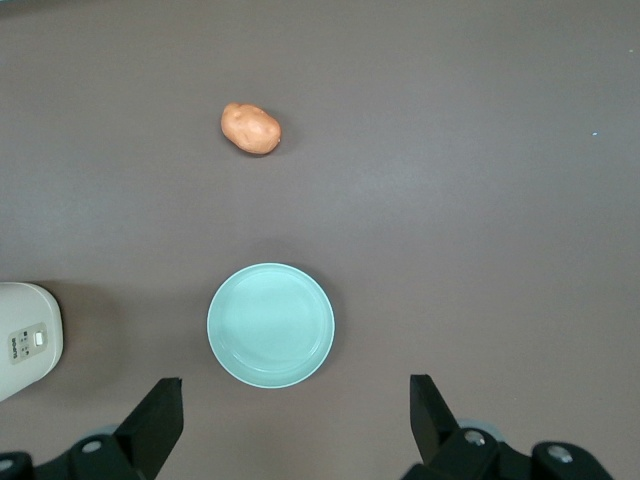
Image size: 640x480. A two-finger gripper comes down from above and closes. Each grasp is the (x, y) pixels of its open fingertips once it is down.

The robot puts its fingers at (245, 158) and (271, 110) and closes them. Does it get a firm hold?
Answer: Yes

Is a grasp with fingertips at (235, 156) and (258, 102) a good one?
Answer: Yes

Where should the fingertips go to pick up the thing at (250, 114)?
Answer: [[241, 157], [262, 105]]

